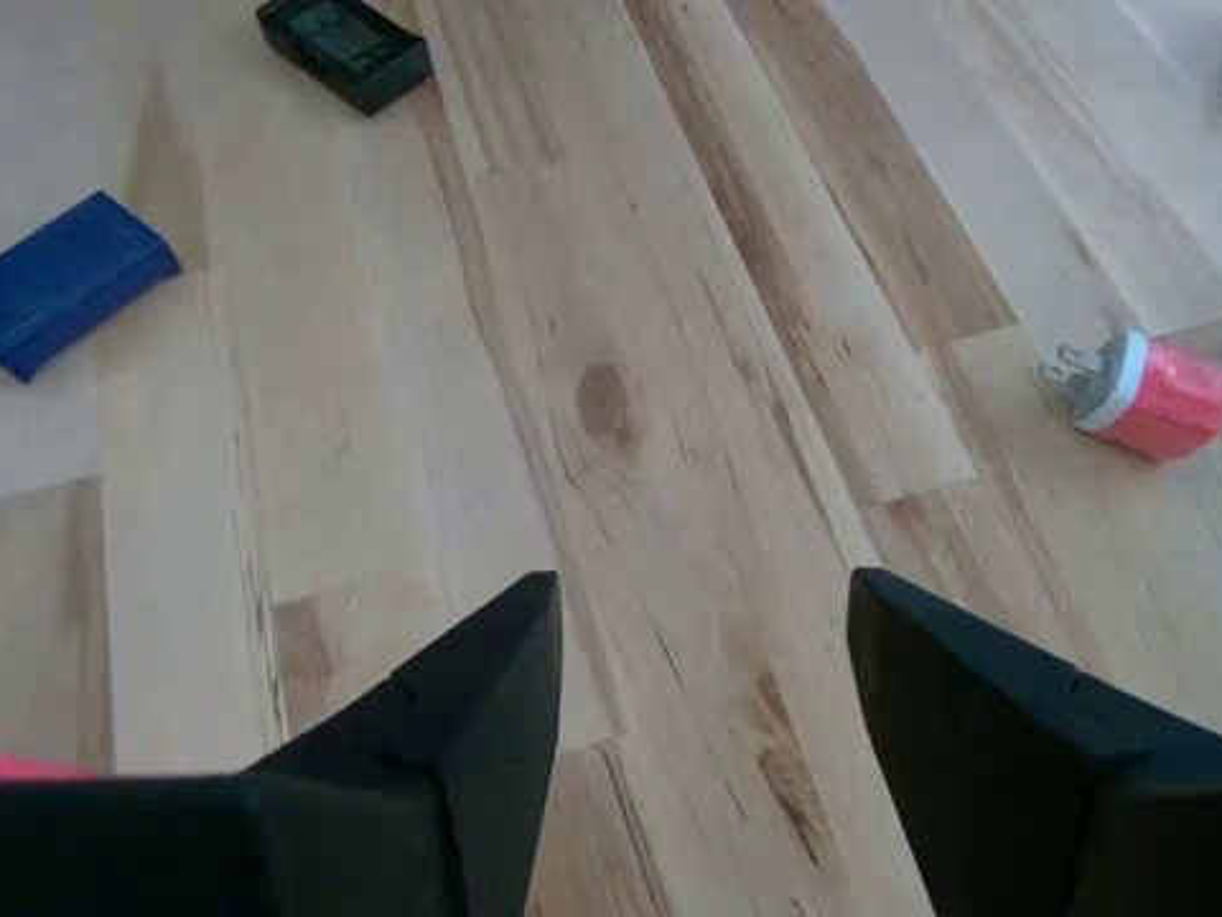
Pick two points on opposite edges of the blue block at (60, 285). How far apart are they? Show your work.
True size ≈ 3.7 cm
Endpoints: (25, 237), (92, 330)
Apparent size = √((92 − 25)² + (330 − 237)²) = 115 px
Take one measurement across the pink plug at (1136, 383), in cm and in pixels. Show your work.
True size ≈ 3.3 cm
Endpoints: (1113, 441), (1154, 342)
Apparent size = √((1154 − 1113)² + (441 − 342)²) = 107 px
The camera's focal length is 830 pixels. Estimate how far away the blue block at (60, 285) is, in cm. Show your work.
Distance from the camera = focal length × true size / apparent size = 830 × 3.7 / 115 = 26.7 cm
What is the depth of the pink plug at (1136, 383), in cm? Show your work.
Distance from the camera = focal length × true size / apparent size = 830 × 3.3 / 107 = 25.6 cm
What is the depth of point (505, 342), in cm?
28.0
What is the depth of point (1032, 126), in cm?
34.0
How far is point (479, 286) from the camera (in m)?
0.289
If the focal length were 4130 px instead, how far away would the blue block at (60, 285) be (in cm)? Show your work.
Distance from the camera = focal length × true size / apparent size = 4130 × 3.7 / 115 = 132.9 cm
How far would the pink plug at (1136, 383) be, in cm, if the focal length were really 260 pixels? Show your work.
Distance from the camera = focal length × true size / apparent size = 260 × 3.3 / 107 = 8.0 cm
